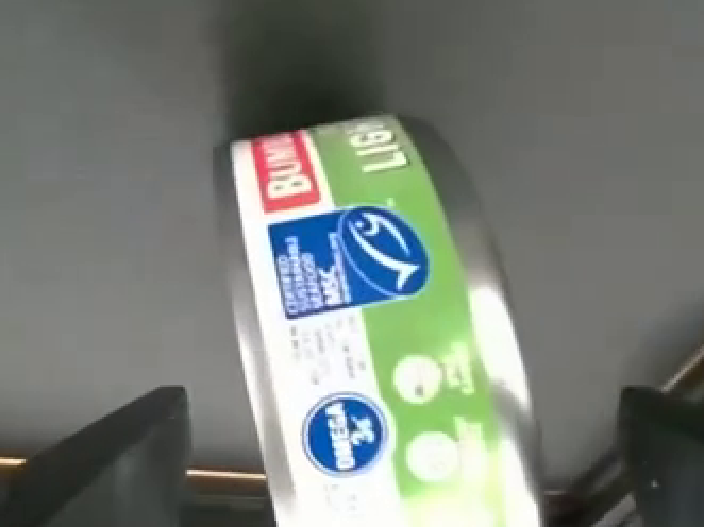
In the gripper frame, the vertical correction needed to align with the green-labelled tin at x=386, y=368 is 1 cm up.
